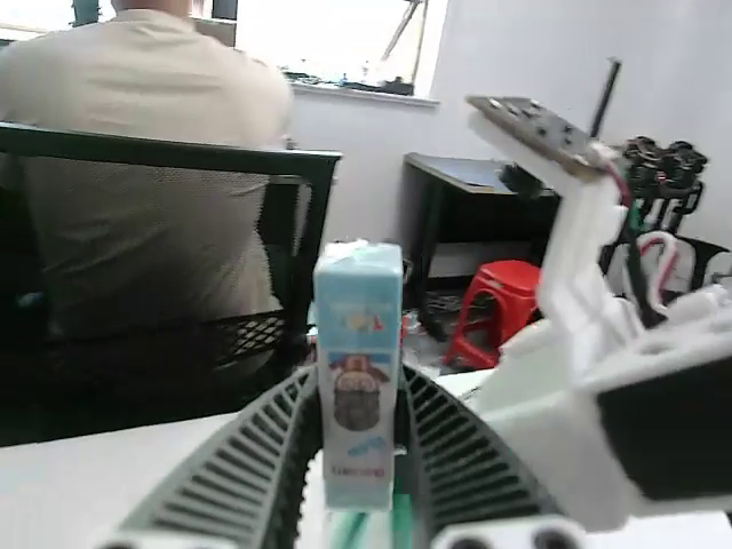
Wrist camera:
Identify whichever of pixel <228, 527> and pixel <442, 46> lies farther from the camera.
pixel <442, 46>

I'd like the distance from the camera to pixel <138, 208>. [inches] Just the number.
26.0

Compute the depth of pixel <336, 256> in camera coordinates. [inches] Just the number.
4.3

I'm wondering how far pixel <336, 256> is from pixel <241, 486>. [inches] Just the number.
1.9

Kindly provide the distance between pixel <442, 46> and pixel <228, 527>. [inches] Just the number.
100.7

